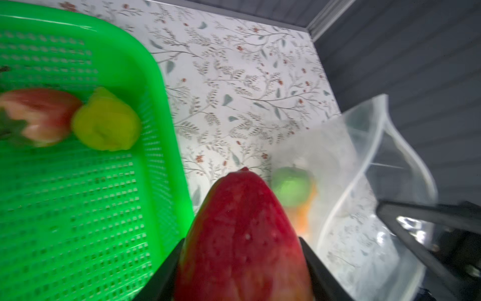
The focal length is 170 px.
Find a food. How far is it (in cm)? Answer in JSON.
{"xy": [54, 104], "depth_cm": 18.5}
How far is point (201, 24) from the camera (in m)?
0.367
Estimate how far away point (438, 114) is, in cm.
40.7
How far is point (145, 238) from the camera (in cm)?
22.6
